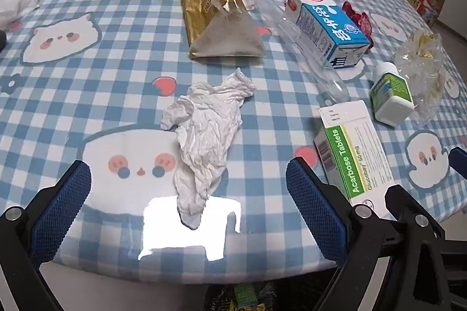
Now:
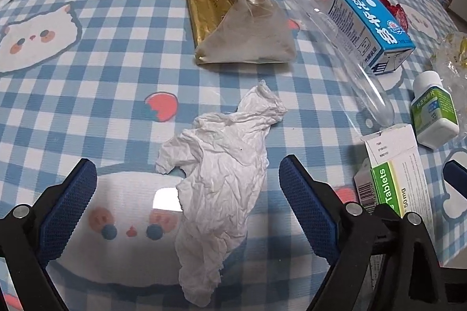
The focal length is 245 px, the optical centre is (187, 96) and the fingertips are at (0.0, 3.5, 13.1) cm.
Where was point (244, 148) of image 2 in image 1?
[222, 105]
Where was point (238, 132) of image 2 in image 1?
[219, 98]
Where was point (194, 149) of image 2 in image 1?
[188, 108]
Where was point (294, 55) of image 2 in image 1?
[263, 51]
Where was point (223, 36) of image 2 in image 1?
[209, 36]
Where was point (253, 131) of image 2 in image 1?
[230, 99]
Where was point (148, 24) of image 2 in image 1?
[154, 30]
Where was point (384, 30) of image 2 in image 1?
[340, 31]
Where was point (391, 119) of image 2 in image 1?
[347, 99]
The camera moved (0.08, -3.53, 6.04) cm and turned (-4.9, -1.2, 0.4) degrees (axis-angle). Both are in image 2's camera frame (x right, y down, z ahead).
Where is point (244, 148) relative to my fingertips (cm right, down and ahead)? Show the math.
In image 1: (222, 105)
Lens distortion: small
Corrected for the turn = (222, 105) rotated by (4.9, 1.2, -0.4) degrees = (227, 84)
Disparity in y = 84 - 148 = -64 px
Pixels from centre = 84 - 96 = -12 px
Depth = (focal length · move down - pixels from centre · move ahead) / disparity = (245 · (-3.53) - (-12) · 6.04) / (-64) = (-864.85 - (-72.48)) / (-64) = -792.37 / (-64) = 12.4 cm
Right of the camera = (x - centre x) · depth / focal length = (244 - 187) · 12.4 / 245 = 2.9 cm
Down from the camera = (y - centre y) · depth / focal length = (148 - 96) · 12.4 / 245 = 2.6 cm
Offset = (right, down, depth) - fingertips = (2.9, 2.6, 12.4) - (0.0, 3.5, 13.1) = (2.9, -0.9, -0.7) cm
Would closing now pinch that exact spot? maybe
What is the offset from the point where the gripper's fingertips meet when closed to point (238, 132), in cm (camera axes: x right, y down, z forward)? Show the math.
In image 1: (219, 98)
Lens distortion: small
Corrected for the turn = (219, 98) rotated by (4.9, 1.2, -0.4) degrees = (224, 77)
Disparity in y = 77 - 132 = -55 px
Pixels from centre = 77 - 96 = -19 px
Depth = (focal length · move down - pixels from centre · move ahead) / disparity = (245 · (-3.53) - (-19) · 6.04) / (-55) = (-864.85 - (-114.76)) / (-55) = -750.09 / (-55) = 13.6 cm
Right of the camera = (x - centre x) · depth / focal length = (238 - 187) · 13.6 / 245 = 2.8 cm
Down from the camera = (y - centre y) · depth / focal length = (132 - 96) · 13.6 / 245 = 2.0 cm
Offset = (right, down, depth) - fingertips = (2.8, 2.0, 13.6) - (0.0, 3.5, 13.1) = (2.8, -1.5, 0.5) cm
Would closing now pinch that exact spot? maybe
